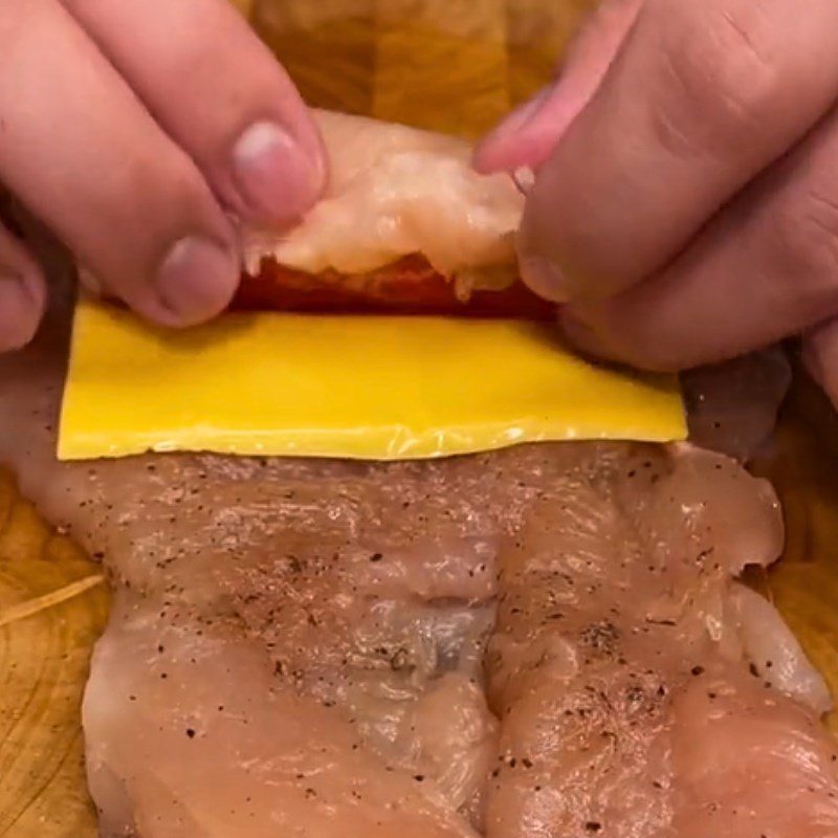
Q1. What would a ruler say the yellow cheese slice @ x=344, y=389 is, lengthwise?
A1. 88 mm

